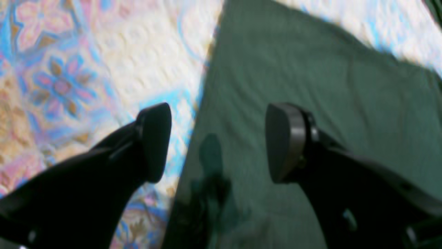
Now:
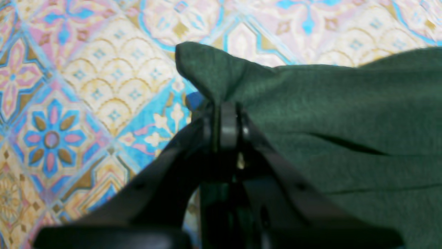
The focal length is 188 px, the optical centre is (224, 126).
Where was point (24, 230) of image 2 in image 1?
[1, 161]
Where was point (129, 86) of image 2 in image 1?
[152, 70]
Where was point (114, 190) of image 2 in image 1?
hidden
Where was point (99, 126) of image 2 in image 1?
[113, 93]
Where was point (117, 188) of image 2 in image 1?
hidden
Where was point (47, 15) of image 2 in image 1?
out of view
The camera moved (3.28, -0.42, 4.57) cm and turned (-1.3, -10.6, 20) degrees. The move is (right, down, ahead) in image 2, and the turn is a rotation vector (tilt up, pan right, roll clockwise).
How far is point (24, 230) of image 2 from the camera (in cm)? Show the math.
Same point in image 1: (1, 161)
Lens distortion: too large to triangulate
Depth ≈ 18.8 cm
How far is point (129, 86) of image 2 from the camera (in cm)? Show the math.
Same point in image 1: (152, 70)
Lens distortion: small
Without the rotation = (152, 70) rotated by (1.3, 10.6, -20) degrees = (174, 90)
Parallax in x = 174 - 129 = 45 px
Pixels from centre = 174 - 224 = -50 px
Depth = (focal length × move right - pixels from centre × move ahead) / parallax = (188 × 3.28 - (-50) × 4.57) / 45 = (616.64 - (-228.5)) / 45 = 845.14 / 45 = 18.8 cm
